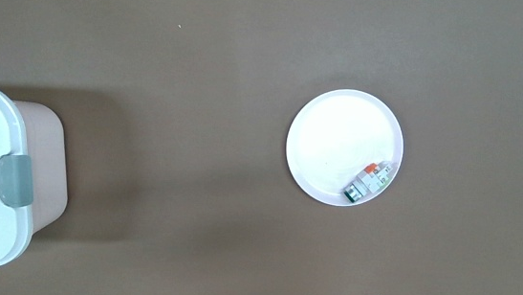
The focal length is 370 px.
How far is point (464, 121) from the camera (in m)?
0.593
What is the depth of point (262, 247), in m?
0.628
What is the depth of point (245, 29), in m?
0.575
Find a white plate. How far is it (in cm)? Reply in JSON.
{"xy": [345, 130], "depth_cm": 59.3}
